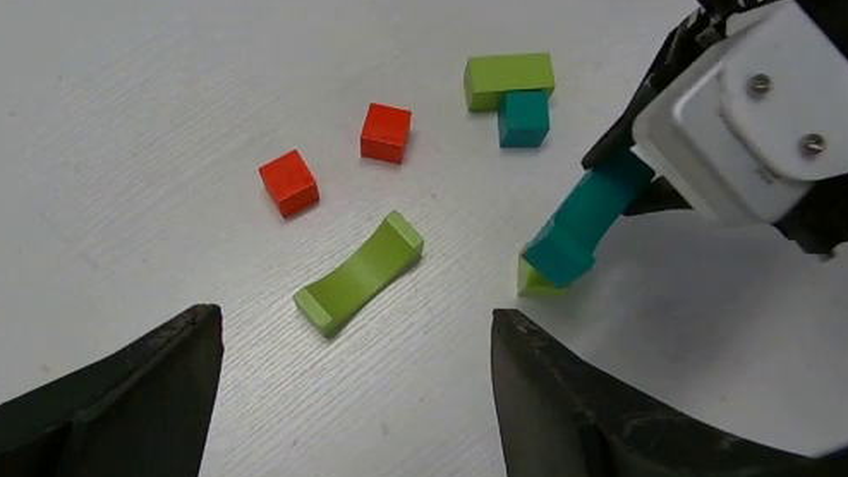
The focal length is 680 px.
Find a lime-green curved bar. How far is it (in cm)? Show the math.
Pixel: (330, 301)
Edges: (309, 320), (413, 227)
Size in the image = sqrt((413 - 309)^2 + (320 - 227)^2) = 140 px
Real size: about 7.6 cm
Distance = focal length * real size / size in the image = 680 * 7.6 / 140 = 36.9 cm
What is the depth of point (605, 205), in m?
0.31
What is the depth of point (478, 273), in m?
0.39
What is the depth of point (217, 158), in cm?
41.2
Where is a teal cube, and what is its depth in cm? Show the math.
Pixel: (524, 110)
Edges: (523, 91), (523, 146)
Size in the image = 146 - 91 = 55 px
Real size: about 3.2 cm
Distance = focal length * real size / size in the image = 680 * 3.2 / 55 = 39.6 cm
